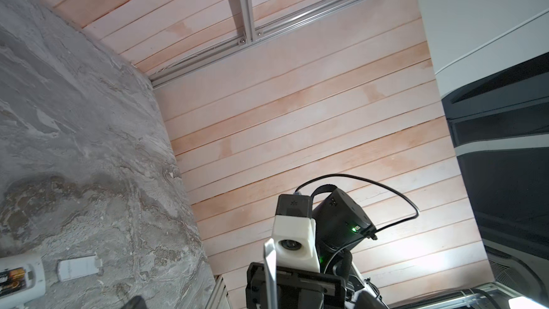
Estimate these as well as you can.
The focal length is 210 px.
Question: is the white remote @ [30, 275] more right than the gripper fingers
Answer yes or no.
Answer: No

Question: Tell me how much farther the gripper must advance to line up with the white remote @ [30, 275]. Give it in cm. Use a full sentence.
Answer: Moving straight along its axis, the tool tip reaches the level of the white remote @ [30, 275] after 10.7 centimetres.

